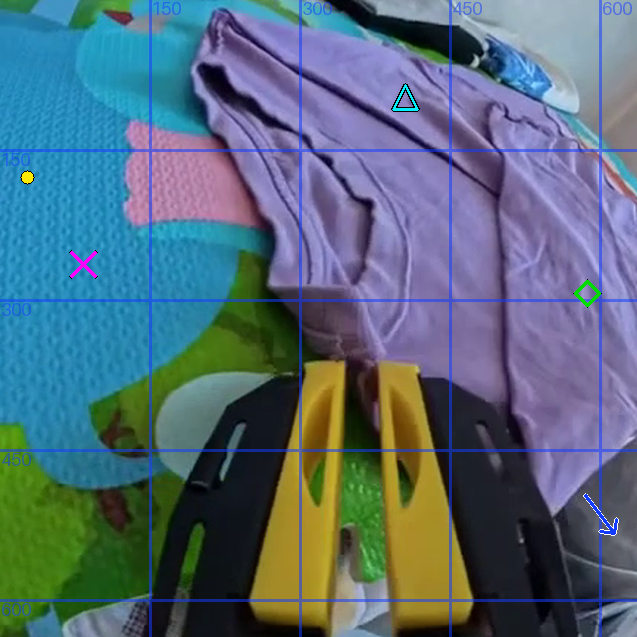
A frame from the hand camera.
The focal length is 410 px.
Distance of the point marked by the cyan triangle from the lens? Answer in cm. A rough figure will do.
About 48 centimeters.

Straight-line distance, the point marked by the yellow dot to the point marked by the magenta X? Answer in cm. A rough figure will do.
Estimated: 8 centimeters.

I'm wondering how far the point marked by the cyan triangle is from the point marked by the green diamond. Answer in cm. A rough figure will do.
roughly 32 centimeters

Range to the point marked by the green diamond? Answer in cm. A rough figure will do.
Roughly 35 centimeters from the viewpoint.

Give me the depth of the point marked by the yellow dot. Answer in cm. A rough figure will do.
About 21 centimeters from the camera.

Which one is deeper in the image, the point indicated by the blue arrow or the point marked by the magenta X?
The more distant is the point indicated by the blue arrow.

